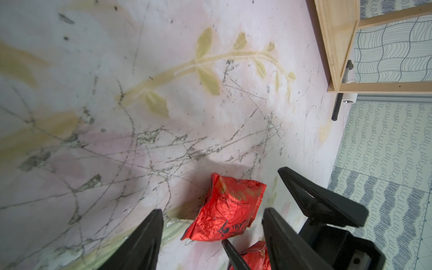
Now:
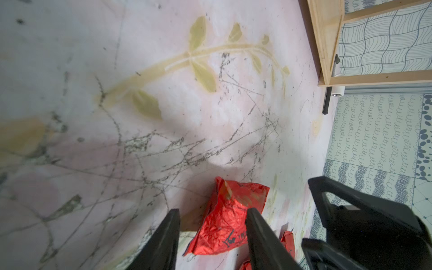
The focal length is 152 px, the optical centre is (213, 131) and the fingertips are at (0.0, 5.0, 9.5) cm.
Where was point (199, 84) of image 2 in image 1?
[204, 88]
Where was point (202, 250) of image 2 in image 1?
[198, 236]
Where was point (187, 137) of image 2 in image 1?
[190, 134]
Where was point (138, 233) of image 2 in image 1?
[144, 212]
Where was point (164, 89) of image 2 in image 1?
[172, 91]
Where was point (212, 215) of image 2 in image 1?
[208, 206]
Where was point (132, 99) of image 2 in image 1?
[145, 99]
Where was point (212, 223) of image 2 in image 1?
[208, 213]
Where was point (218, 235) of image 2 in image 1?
[213, 225]
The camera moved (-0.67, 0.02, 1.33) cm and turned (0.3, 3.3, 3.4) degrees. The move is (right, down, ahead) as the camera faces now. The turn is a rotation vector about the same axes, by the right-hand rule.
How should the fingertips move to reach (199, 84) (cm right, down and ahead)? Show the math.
In image 1: (204, 88)
Lens distortion: small
Corrected for the turn = (204, 88) rotated by (-0.3, -3.3, -3.4) degrees = (193, 89)
Parallax in x = 193 − 199 = -6 px, too small to triangulate
Depth by eye ≈ 11.3 cm
Right of the camera ≈ -1.0 cm
Down from the camera ≈ -3.3 cm
Offset = (right, down, depth) − fingertips = (-1.0, -3.3, 11.3) − (0.0, 5.0, 9.5) = (-1.0, -8.3, 1.8) cm
Would closing now pinch that exact spot? no
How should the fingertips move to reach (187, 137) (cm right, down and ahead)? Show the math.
In image 1: (190, 134)
Lens distortion: small
Corrected for the turn = (190, 134) rotated by (-0.3, -3.3, -3.4) degrees = (181, 136)
Parallax in x = 181 − 187 = -6 px, too small to triangulate
Depth by eye ≈ 11.1 cm
Right of the camera = (x − centre x) × depth / focal length = (187 − 213) × 11.1 / 152 = -1.9 cm
Down from the camera = (y − centre y) × depth / focal length = (137 − 131) × 11.1 / 152 = 0.4 cm
Offset = (right, down, depth) − fingertips = (-1.9, 0.4, 11.1) − (0.0, 5.0, 9.5) = (-1.9, -4.6, 1.6) cm
Would closing now pinch that exact spot? no
